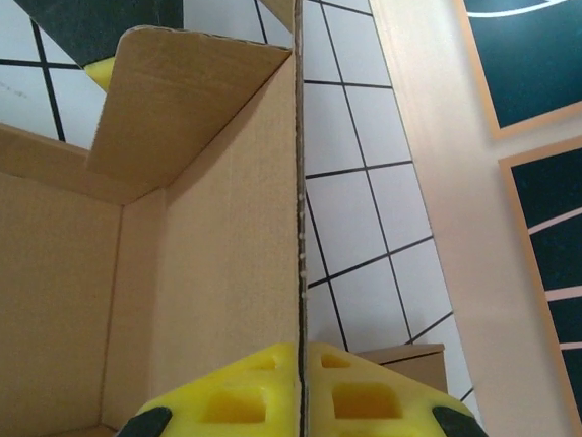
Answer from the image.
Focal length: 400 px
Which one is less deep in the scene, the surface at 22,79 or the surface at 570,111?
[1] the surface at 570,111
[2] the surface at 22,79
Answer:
[2] the surface at 22,79
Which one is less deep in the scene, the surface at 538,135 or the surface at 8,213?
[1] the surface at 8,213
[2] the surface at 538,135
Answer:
[1] the surface at 8,213
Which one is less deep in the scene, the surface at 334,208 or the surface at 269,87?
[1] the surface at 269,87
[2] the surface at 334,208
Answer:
[1] the surface at 269,87
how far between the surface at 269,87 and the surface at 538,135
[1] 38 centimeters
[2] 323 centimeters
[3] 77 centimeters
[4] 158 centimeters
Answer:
[1] 38 centimeters
